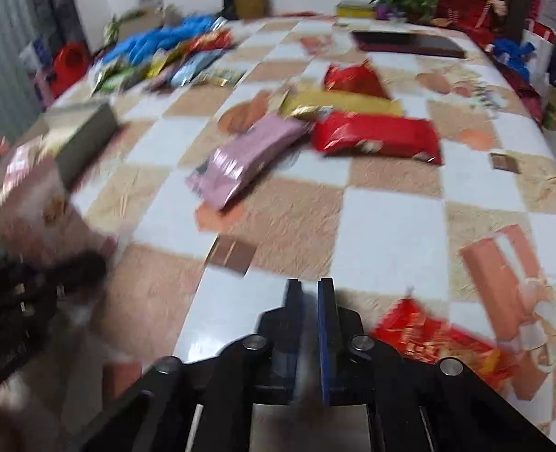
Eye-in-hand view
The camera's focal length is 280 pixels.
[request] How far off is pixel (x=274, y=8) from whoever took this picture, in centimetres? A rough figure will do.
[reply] ~116 centimetres
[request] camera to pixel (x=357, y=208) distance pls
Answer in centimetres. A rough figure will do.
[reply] ~14 centimetres
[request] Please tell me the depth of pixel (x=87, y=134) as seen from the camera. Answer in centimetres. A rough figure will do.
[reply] ~20 centimetres
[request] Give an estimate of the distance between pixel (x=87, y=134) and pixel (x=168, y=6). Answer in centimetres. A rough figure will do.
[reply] ~167 centimetres
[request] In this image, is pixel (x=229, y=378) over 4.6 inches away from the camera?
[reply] no
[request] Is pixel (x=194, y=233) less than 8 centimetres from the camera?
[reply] no
